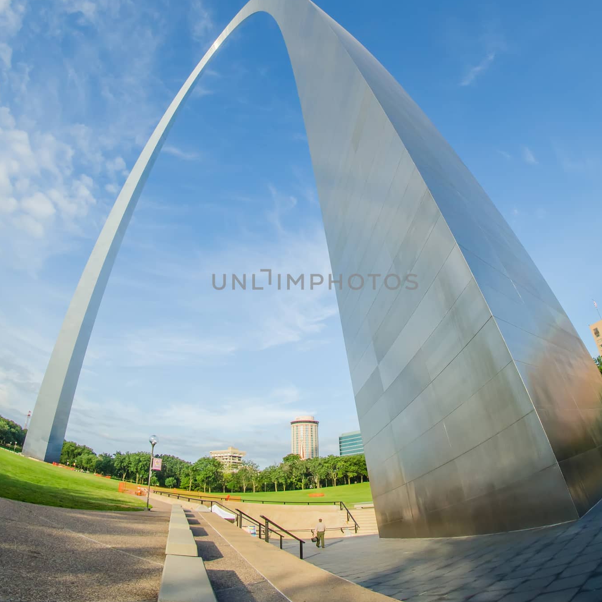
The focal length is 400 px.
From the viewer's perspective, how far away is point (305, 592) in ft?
15.0

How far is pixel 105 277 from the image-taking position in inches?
1457

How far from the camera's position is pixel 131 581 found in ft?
16.7

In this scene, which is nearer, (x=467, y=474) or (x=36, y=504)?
(x=467, y=474)

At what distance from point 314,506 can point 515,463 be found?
28939mm

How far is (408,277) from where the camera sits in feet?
28.2

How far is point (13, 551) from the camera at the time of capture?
5.66 metres

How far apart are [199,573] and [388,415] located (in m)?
6.44

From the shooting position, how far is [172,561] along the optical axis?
4.71 meters

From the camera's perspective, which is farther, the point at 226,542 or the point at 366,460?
the point at 366,460

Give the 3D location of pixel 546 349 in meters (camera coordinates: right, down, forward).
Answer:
(4.68, 0.89, 7.51)

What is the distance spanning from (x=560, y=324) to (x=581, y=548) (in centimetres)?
745

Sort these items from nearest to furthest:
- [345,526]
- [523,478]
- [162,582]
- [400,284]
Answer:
[162,582] < [523,478] < [400,284] < [345,526]

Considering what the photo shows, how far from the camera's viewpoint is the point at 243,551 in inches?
319

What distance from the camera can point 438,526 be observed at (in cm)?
756

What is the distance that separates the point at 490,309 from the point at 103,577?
6.45m

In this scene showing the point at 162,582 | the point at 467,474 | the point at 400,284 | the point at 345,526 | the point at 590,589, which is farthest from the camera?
the point at 345,526

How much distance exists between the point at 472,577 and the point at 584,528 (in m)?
1.57

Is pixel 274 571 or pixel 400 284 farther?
pixel 400 284

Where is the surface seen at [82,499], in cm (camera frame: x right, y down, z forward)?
(-809, 728, 1552)

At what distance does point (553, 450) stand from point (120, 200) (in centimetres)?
4089

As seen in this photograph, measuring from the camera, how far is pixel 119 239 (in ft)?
122

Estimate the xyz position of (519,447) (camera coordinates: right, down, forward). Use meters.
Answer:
(3.16, 2.08, 5.78)
